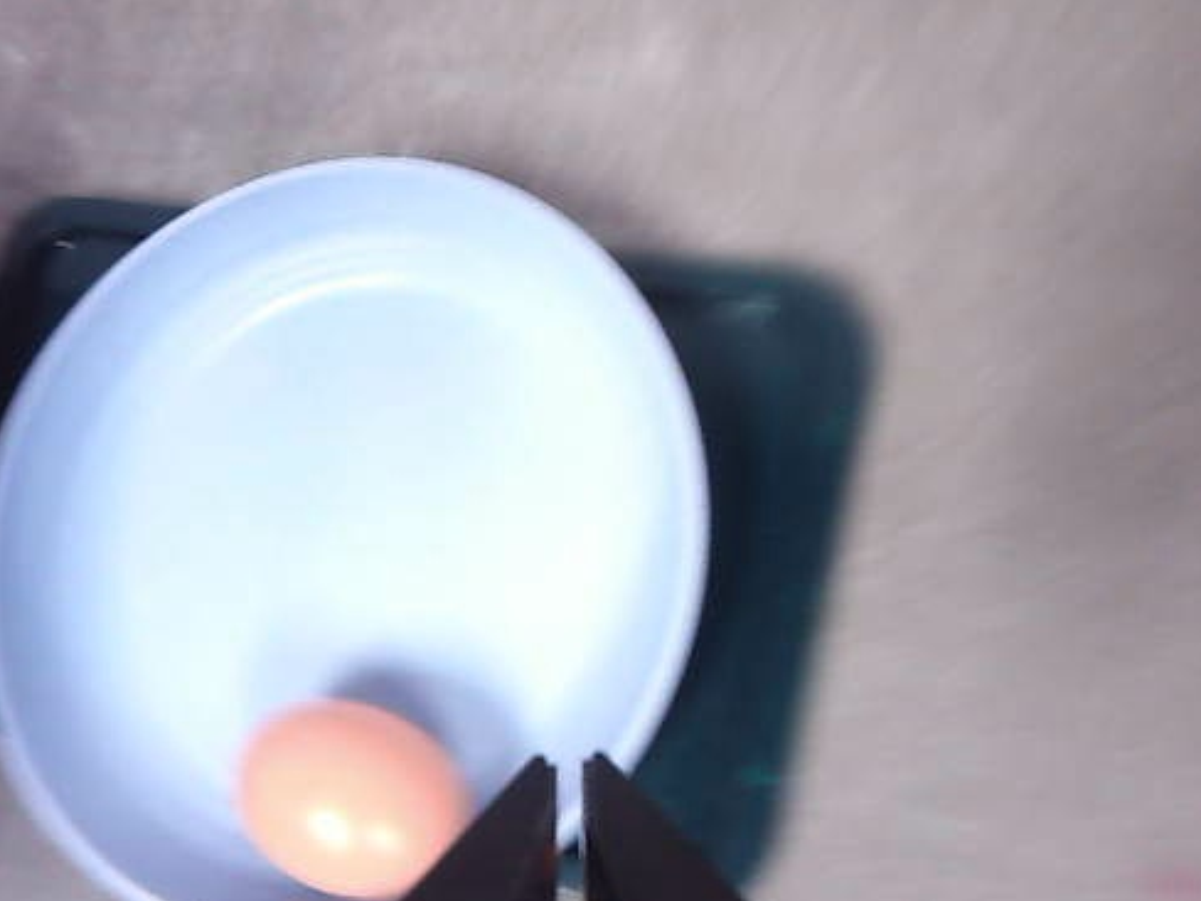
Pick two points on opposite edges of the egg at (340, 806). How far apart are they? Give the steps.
Actual size ≈ 4.4 cm
Opposite edges: (294, 877), (400, 717)
Size in pixels = √((400 − 294)² + (877 − 717)²) = 192 px
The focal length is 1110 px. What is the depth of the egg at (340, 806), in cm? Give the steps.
Depth = focal length × actual size / size in pixels = 1110 × 4.4 / 192 = 25.4 cm
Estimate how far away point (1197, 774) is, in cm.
24.7
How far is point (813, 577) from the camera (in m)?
0.269
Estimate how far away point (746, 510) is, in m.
0.276
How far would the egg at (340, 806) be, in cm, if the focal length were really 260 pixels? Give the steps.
Depth = focal length × actual size / size in pixels = 260 × 4.4 / 192 = 6.0 cm
